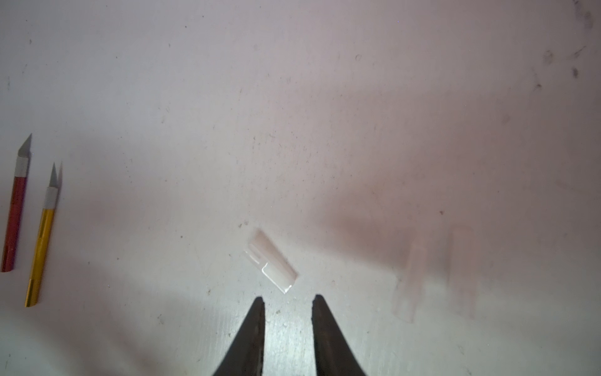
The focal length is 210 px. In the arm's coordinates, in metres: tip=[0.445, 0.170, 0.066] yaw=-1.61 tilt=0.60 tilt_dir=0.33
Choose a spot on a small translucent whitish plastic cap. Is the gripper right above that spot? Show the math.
Small translucent whitish plastic cap: pixel (271, 260)
Spot straight below the gripper: (309, 273)
Offset right in the picture: about -0.028 m
Offset up in the picture: about 0.007 m
Picture right, in the arm's axes = (cos(yaw), sin(yaw)) = (cos(-1.61), sin(-1.61)) = (-0.039, -0.999)
Picture up, in the arm's axes = (-sin(yaw), cos(yaw)) = (0.999, -0.039)
Move = offset right * picture right + offset up * picture up = -0.028 * (-0.039, -0.999) + 0.007 * (0.999, -0.039) = (0.008, 0.028) m
Goal = tip + move = (0.445, 0.170) + (0.008, 0.028) = (0.453, 0.198) m
Distance to move = sqrt(0.008^2 + 0.028^2) = 0.029 m
Lined up (within 0.02 m)? 0.029 >= 0.02, so no
